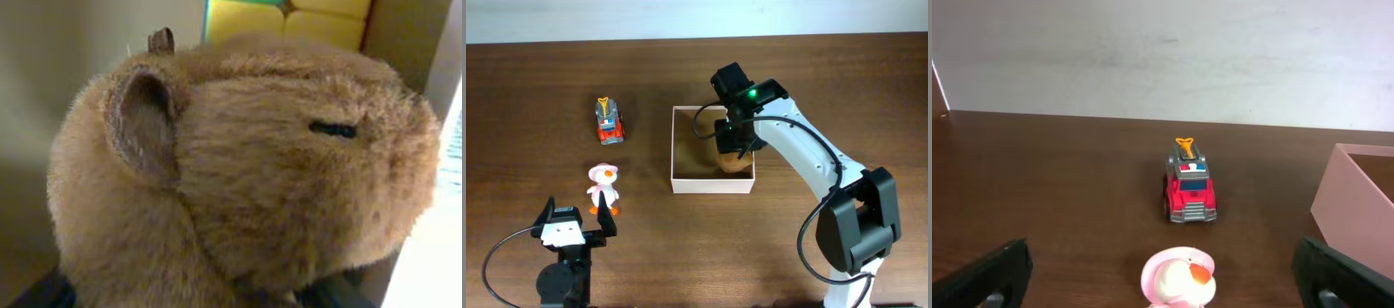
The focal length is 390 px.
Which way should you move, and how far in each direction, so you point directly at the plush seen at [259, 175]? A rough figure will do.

Right by 0.01 meters and up by 0.03 meters.

